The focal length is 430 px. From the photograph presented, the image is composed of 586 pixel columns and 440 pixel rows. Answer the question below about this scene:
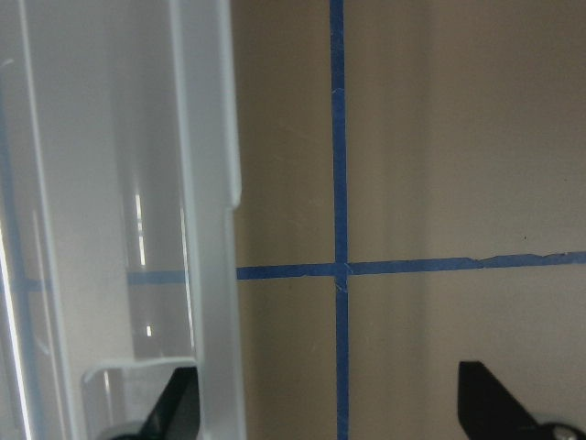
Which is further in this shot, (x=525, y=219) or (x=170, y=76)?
(x=525, y=219)

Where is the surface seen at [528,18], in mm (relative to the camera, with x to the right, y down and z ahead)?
(175, -151, 317)

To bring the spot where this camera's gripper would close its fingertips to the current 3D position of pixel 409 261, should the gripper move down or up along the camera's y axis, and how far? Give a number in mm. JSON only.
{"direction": "up", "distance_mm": 24}

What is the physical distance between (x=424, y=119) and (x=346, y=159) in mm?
66

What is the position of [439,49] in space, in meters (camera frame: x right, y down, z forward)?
(0.108, -0.126, 0.316)

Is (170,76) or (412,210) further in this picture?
(412,210)

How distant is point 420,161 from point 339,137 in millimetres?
66

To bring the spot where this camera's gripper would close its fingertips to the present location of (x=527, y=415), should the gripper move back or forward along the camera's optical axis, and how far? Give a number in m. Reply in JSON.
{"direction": "back", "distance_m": 0.049}

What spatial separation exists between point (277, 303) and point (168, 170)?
0.435 feet

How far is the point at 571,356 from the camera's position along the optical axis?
0.36m

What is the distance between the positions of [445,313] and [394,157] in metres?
0.14

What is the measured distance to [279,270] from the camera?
333 mm

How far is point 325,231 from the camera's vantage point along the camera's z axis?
33.1cm

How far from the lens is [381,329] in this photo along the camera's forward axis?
13.60 inches

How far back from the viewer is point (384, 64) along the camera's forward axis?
0.32 m

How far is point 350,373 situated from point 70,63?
12.45 inches

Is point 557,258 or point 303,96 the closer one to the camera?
point 303,96

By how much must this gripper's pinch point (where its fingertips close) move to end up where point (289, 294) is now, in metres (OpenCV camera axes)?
(-0.016, 0.001, 0.176)

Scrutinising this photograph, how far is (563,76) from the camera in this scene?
0.33m

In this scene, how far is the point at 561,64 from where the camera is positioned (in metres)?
0.32

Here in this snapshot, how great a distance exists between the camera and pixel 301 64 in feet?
1.02

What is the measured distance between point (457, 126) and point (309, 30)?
13.2 centimetres

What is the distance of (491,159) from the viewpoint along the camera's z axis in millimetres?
331

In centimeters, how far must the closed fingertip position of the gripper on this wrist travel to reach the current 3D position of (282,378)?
20.0

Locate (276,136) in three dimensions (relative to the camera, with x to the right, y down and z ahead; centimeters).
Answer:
(-1.3, -6.3, 31.8)
